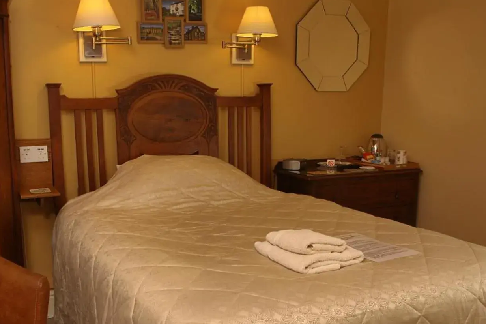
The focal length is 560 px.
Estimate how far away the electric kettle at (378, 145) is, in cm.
399.0
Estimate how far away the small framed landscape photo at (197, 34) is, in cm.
346.3
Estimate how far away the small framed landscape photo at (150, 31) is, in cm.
334.6
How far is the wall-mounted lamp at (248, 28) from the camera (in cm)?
336.3
